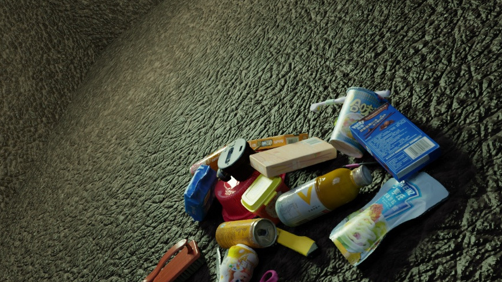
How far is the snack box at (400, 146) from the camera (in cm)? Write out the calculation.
Opposite edges: (369, 114), (422, 167)
Real span: about 13.0 cm
Span in the image = sqrt((422 - 369)^2 + (167 - 114)^2) = 75 px
Focal length: about 530 px
Depth = focal length * real span / span in the image = 530 * 13.0 / 75 = 91.9 cm
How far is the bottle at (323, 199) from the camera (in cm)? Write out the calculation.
Opposite edges: (277, 216), (370, 172)
Real span: about 18.8 cm
Span in the image = sqrt((370 - 277)^2 + (216 - 172)^2) = 103 px
Depth = focal length * real span / span in the image = 530 * 18.8 / 103 = 96.7 cm
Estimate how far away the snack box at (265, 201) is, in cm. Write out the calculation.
Opposite edges: (283, 175), (271, 221)
Real span: about 9.5 cm
Span in the image = sqrt((283 - 271)^2 + (221 - 175)^2) = 48 px
Depth = focal length * real span / span in the image = 530 * 9.5 / 48 = 104.9 cm
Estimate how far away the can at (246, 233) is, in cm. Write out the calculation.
Opposite edges: (215, 233), (277, 233)
Real span: about 12.4 cm
Span in the image = 277 - 215 = 62 px
Depth = focal length * real span / span in the image = 530 * 12.4 / 62 = 106.0 cm
